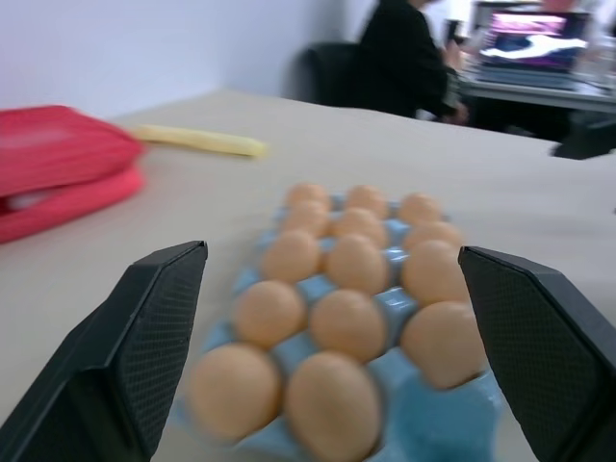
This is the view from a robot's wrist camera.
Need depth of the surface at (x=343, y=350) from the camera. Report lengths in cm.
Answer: 18.1 cm from the camera.
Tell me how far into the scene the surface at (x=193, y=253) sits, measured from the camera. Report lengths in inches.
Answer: 3.7 in, roughly.
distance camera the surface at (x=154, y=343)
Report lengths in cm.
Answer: Depth: 6.9 cm.
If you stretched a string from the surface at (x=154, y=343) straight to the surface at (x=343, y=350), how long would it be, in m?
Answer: Just about 0.126 m.
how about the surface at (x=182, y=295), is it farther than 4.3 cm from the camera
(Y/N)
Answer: Y.
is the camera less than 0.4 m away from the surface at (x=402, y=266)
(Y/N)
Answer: Y.
